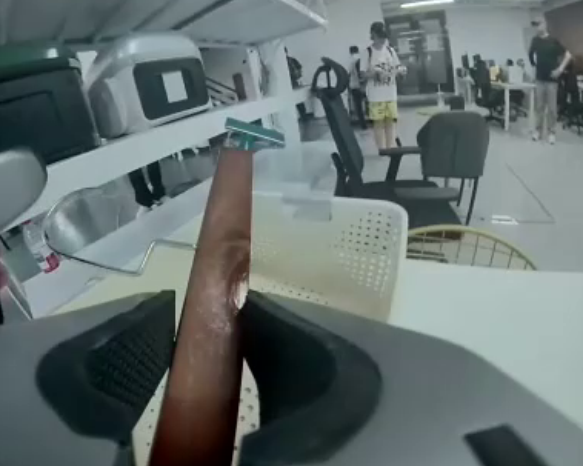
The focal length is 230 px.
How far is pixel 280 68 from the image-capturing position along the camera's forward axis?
5.047ft

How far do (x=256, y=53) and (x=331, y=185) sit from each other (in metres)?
1.219

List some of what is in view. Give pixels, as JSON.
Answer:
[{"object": "brown wooden hanger bar", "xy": [211, 303]}]

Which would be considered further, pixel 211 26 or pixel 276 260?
pixel 211 26

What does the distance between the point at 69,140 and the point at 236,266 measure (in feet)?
1.313

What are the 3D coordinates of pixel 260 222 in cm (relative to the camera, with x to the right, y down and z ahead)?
(-4.7, -1.6, 36.3)

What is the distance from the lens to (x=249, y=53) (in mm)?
1433

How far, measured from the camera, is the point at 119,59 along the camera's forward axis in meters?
0.320

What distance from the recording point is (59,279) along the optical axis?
1.622 feet

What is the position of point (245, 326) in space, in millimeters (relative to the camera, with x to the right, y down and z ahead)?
(-21, 47, 114)

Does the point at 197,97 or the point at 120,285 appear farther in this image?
the point at 197,97

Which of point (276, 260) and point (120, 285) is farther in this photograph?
point (276, 260)

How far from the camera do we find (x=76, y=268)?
541mm

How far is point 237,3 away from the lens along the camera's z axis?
22.71 inches

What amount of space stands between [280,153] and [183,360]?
1.614m

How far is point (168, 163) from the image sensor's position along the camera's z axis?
3109 mm

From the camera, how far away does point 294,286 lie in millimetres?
399

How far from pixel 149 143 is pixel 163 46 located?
0.342 m
